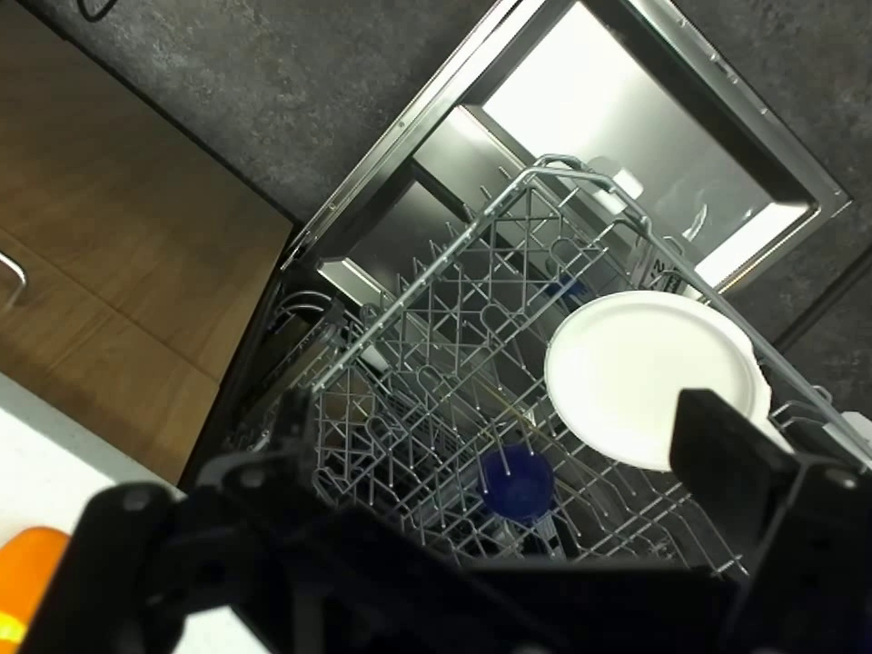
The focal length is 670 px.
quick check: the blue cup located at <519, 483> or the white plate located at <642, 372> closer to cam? the white plate
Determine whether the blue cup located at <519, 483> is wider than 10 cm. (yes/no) no
